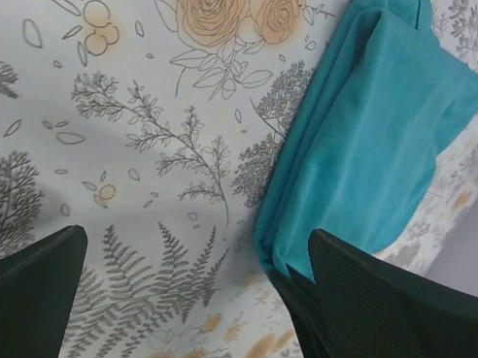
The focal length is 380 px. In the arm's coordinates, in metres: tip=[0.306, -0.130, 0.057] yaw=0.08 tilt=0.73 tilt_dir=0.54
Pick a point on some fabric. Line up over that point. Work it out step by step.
Fabric: at (22, 144)
Spot straight below the gripper: (138, 189)
Gap right in the image: about -0.044 m
Gap up in the image: about 0.037 m
Image right, in the arm's axes = (cos(yaw), sin(yaw)) = (cos(0.08), sin(0.08)) = (0.997, 0.080)
Image up, in the arm's axes = (-sin(yaw), cos(yaw)) = (-0.080, 0.997)
Move = gap right * image right + gap up * image up = -0.044 * (0.997, 0.080) + 0.037 * (-0.080, 0.997) = (-0.047, 0.033) m
New position = tip + move = (0.306, -0.130) + (-0.047, 0.033) = (0.259, -0.097) m
Distance to move = sqrt((-0.047)^2 + 0.033^2) = 0.057 m
Lined up to begin with (within 0.02 m)? 0.057 >= 0.02, so no
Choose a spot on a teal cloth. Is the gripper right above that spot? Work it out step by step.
Teal cloth: at (390, 98)
Spot straight below the gripper: (138, 189)
Gap right in the image: about 0.154 m
Gap up in the image: about 0.019 m
Image right, in the arm's axes = (cos(yaw), sin(yaw)) = (cos(0.08), sin(0.08)) = (0.997, 0.080)
Image up, in the arm's axes = (-sin(yaw), cos(yaw)) = (-0.080, 0.997)
Move = gap right * image right + gap up * image up = 0.154 * (0.997, 0.080) + 0.019 * (-0.080, 0.997) = (0.152, 0.031) m
New position = tip + move = (0.306, -0.130) + (0.152, 0.031) = (0.458, -0.099) m
Distance to move = sqrt(0.152^2 + 0.031^2) = 0.155 m
Lined up (within 0.02 m)? 0.155 >= 0.02, so no
